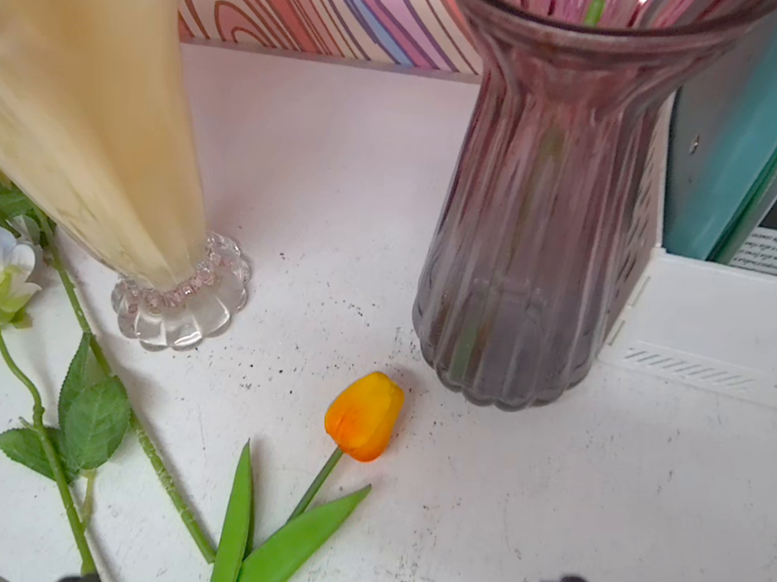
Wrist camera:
Locate the yellow vase at (18, 19) first; is the small orange tulip bud at (360, 420) on its left or right side in the image?

right

Please say whether the small orange tulip bud at (360, 420) is narrow enough for gripper fingers that open to 100 millimeters.

yes

Against the yellow vase at (18, 19), is the small orange tulip bud at (360, 420) farther from or nearer to the camera? Reply farther or closer.

farther

Which way does the small orange tulip bud at (360, 420) have to go in the picture to reach the yellow vase at (18, 19)? Up or down?

up

